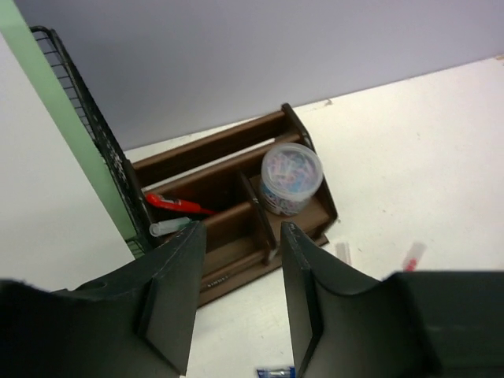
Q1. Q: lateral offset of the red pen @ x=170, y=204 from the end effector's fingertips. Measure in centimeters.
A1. 7 left

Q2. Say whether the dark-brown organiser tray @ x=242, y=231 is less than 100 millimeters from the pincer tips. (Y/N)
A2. N

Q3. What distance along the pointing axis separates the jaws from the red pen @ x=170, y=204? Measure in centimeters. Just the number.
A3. 10

